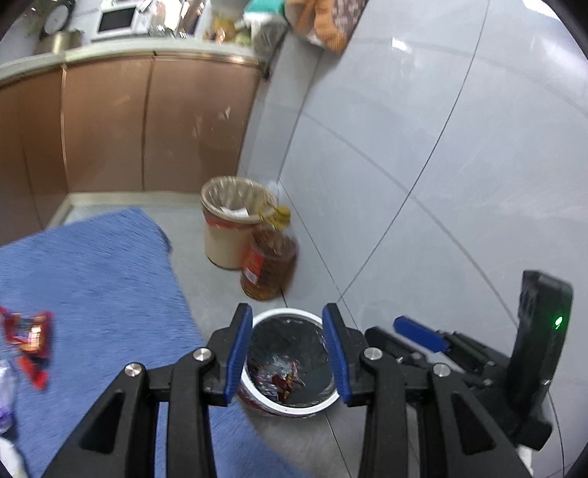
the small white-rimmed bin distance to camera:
597 mm.
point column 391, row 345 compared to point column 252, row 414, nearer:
Point column 391, row 345.
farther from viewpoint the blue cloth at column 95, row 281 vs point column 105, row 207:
Point column 105, row 207.
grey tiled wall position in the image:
column 445, row 142
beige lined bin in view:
Yes.
